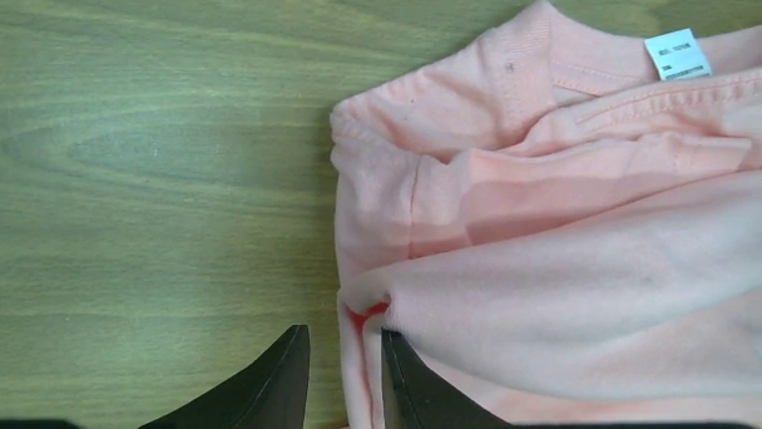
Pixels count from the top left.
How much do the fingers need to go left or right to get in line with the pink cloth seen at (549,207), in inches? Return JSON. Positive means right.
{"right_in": 3.3}

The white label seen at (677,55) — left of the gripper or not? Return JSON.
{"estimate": false}

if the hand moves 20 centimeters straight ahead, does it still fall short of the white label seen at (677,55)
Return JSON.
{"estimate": false}

